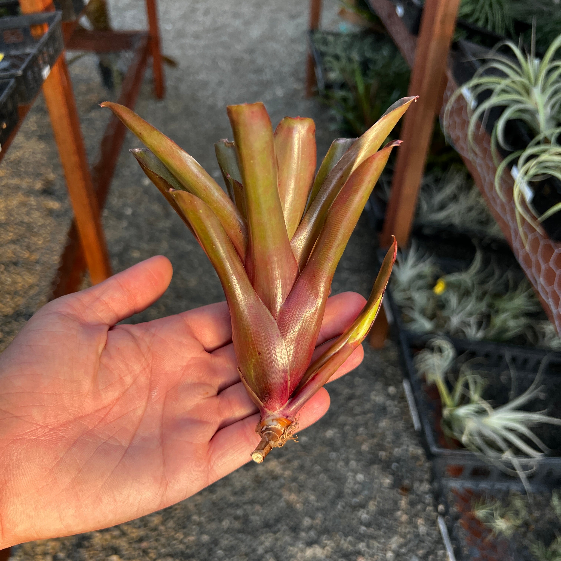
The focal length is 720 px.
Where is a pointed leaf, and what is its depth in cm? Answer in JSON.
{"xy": [324, 266], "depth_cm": 24.5}
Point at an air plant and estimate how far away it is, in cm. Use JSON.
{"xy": [275, 243], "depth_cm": 23.7}
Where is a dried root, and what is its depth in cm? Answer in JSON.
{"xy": [274, 435], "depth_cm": 23.5}
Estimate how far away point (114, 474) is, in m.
0.24
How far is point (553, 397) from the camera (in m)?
0.36
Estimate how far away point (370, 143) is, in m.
0.24
